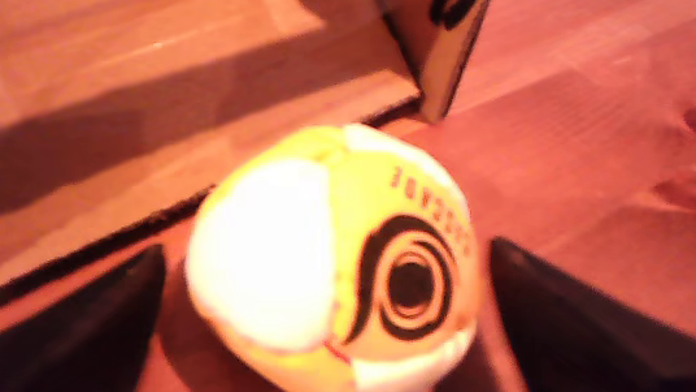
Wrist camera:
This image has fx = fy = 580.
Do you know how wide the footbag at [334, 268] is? A grasp on the footbag at [334, 268] requires a jaw opening of about 6.0 cm.
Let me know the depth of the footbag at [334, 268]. The camera is separated from the footbag at [334, 268] by 10.5 cm.
